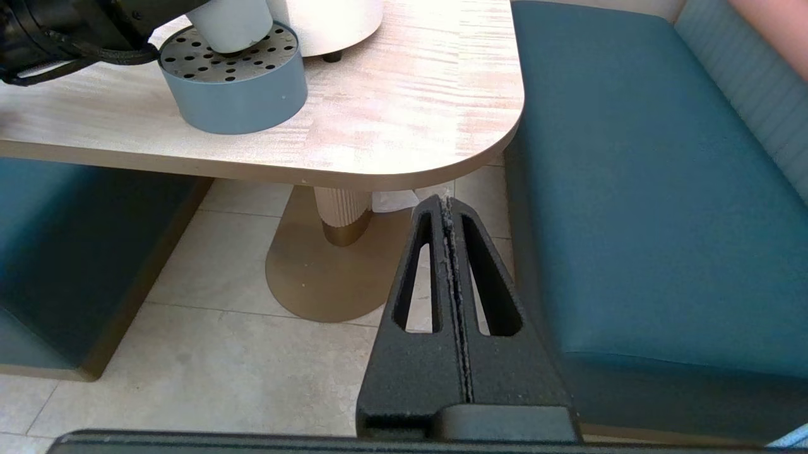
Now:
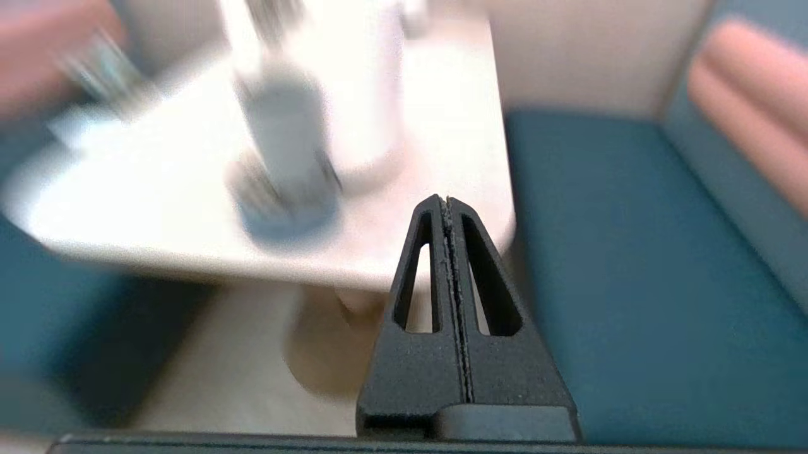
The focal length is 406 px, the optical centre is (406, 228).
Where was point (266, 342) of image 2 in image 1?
[245, 264]
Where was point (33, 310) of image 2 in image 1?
out of view
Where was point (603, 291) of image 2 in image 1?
[609, 201]
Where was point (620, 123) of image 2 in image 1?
[632, 20]
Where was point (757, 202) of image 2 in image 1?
[781, 104]
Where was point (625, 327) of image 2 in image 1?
[632, 239]
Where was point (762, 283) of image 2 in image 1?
[778, 192]
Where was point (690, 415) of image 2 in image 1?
[698, 328]
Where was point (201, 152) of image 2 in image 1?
hidden
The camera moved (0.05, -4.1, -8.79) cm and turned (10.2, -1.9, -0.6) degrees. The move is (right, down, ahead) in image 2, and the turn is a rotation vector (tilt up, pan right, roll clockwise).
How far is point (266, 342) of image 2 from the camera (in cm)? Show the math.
Same point in image 1: (245, 264)
Lens distortion: small
Without the rotation = (245, 264) rotated by (-10.2, 1.9, 0.6) degrees = (255, 336)
Shift in x = 255 - 266 = -11 px
Pixels from centre = 255 - 406 = -151 px
Depth = (focal length * move right - pixels from centre * move ahead) / shift = (406 * 0.05 - (-151) * (-8.79)) / (-11) = (20.3 - 1327.29) / (-11) = -1306.99 / (-11) = 118.8 cm
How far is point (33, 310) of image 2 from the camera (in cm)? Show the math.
Same point in image 1: out of view, so can't triangulate
Depth by eye ≈ 74.7 cm
